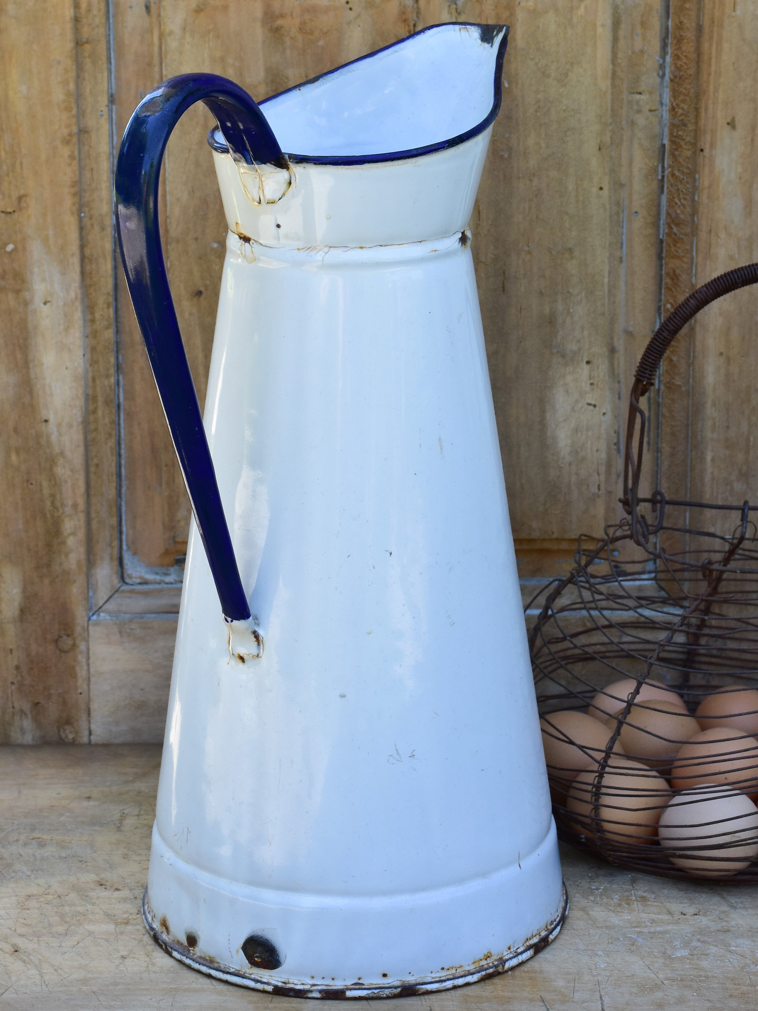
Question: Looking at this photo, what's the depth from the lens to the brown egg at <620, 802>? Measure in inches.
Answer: 30.5

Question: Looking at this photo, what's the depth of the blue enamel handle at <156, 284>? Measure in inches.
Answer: 24.3

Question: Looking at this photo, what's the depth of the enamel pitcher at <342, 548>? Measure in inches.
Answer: 27.0

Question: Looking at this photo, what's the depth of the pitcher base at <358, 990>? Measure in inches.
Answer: 27.4

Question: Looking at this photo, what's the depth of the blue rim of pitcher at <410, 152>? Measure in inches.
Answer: 26.0

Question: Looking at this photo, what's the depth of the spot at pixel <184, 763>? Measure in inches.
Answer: 28.4

